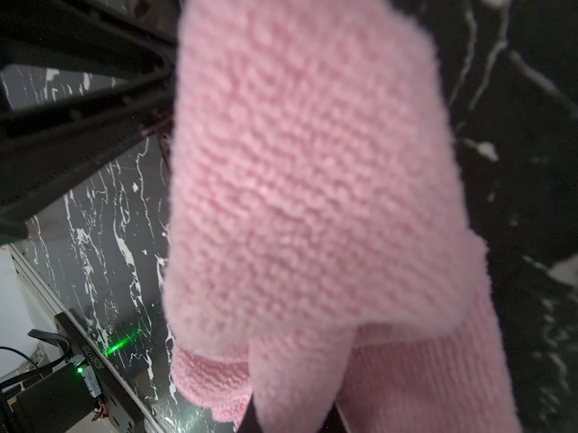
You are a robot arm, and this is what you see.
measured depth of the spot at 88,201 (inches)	8.0
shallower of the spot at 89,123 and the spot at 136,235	spot at 89,123
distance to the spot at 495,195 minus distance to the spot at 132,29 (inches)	-1.0
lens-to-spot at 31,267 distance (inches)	15.4
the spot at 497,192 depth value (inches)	2.4
